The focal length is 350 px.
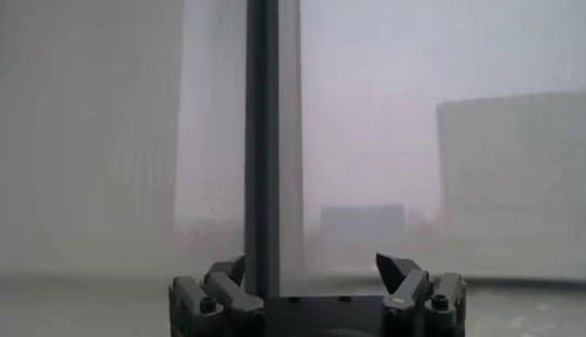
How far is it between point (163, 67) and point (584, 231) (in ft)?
3.13

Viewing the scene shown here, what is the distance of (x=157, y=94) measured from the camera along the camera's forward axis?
0.86 metres

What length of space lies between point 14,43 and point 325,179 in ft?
3.06

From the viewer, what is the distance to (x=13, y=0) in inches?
38.95

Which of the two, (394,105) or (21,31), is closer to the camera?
(394,105)

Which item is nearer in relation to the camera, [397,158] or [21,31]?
[397,158]

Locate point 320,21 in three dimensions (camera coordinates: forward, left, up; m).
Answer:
(0.793, -0.061, 0.325)

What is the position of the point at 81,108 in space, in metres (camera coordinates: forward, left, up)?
(0.897, 0.536, 0.151)

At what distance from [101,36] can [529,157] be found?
103.2 cm

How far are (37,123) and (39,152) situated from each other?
77 mm

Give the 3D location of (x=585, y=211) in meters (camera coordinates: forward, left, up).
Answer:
(0.635, -0.539, -0.079)

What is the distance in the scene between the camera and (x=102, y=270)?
2.693 feet

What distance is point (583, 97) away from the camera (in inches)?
26.21

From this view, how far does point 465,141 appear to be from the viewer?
695 millimetres

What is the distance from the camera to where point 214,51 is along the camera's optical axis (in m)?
0.85

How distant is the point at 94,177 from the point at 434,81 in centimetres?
81.4

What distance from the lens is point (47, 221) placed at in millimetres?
867

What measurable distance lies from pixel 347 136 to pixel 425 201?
0.20 metres

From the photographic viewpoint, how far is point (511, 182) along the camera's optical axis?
2.189 feet

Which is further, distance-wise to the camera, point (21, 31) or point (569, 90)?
point (21, 31)

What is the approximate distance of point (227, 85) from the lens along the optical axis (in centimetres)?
83.1
